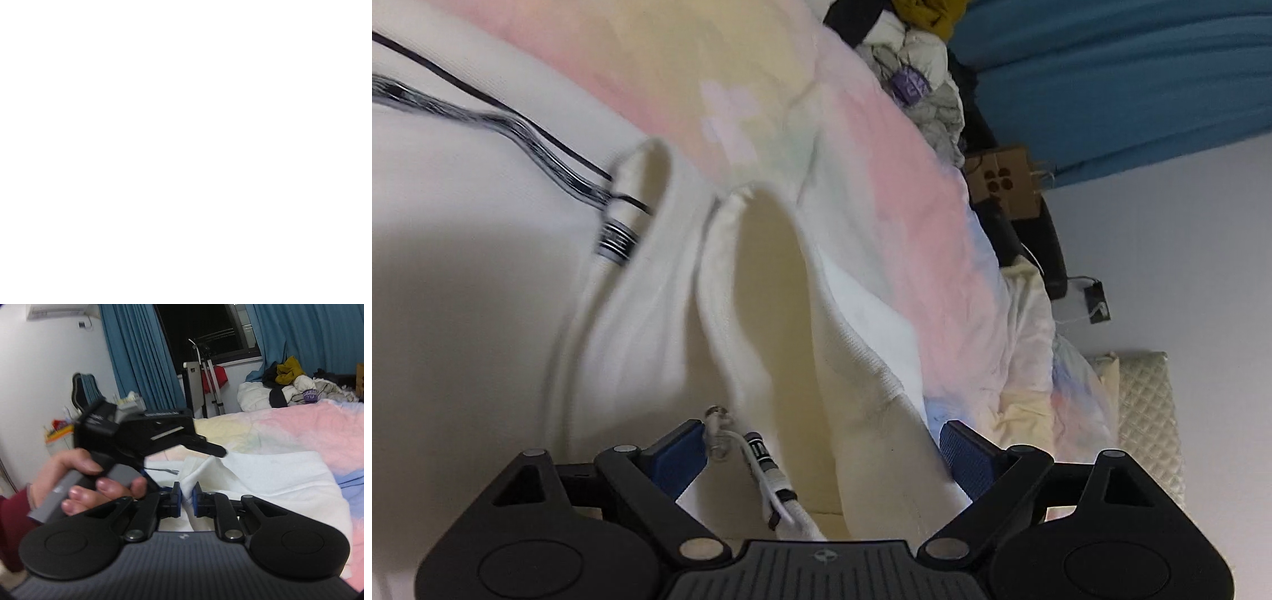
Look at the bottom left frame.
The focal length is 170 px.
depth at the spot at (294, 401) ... 94.7 cm.
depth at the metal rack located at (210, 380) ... 147.0 cm.
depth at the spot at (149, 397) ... 204.3 cm.
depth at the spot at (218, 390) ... 144.8 cm.
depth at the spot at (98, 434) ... 17.2 cm.
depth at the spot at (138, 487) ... 17.6 cm.
